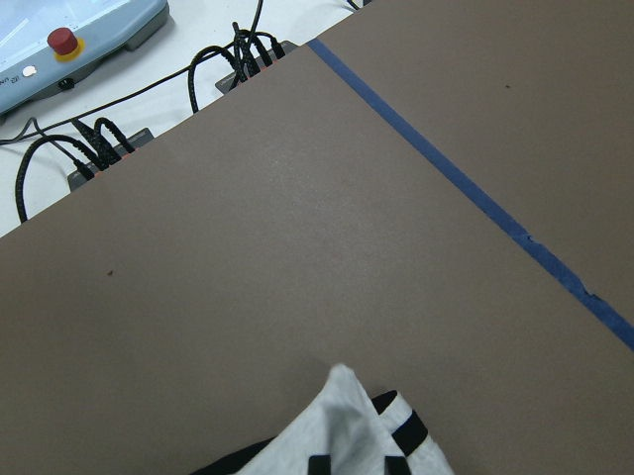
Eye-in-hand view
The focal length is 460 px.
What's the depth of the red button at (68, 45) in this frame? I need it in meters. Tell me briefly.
The camera sees the red button at (68, 45) at a depth of 0.508 meters.

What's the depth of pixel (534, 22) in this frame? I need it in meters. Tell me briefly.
The camera sees pixel (534, 22) at a depth of 0.343 meters.

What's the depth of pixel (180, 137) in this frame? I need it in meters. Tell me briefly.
The camera sees pixel (180, 137) at a depth of 0.343 meters.

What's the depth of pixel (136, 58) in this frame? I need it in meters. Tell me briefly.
The camera sees pixel (136, 58) at a depth of 0.544 meters.

